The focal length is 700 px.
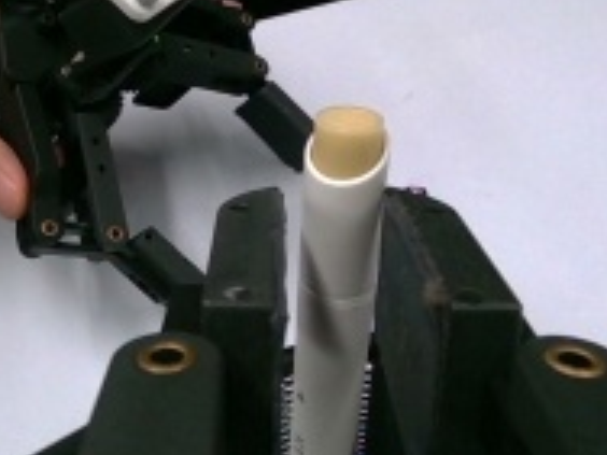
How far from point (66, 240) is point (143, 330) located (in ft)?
0.168

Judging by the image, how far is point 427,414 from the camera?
0.260ft

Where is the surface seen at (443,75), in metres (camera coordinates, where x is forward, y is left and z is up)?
(0.352, -0.069, 0.076)

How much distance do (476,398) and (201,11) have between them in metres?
0.236

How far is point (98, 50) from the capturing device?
23.0cm

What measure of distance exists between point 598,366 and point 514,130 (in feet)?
0.869

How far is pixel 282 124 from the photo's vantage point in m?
0.298

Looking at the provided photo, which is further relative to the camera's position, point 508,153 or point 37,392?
point 508,153

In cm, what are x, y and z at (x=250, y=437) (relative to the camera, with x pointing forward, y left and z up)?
(7.8, 0.6, -2.3)

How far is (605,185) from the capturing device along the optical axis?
0.968ft

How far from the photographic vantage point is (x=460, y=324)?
2.92 inches

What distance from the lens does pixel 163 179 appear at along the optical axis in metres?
0.315

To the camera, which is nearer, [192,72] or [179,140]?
[192,72]

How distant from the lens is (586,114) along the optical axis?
326 millimetres

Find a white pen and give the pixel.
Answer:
(343, 179)

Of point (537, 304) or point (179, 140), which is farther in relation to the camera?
point (179, 140)

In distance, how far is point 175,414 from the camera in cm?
6.2
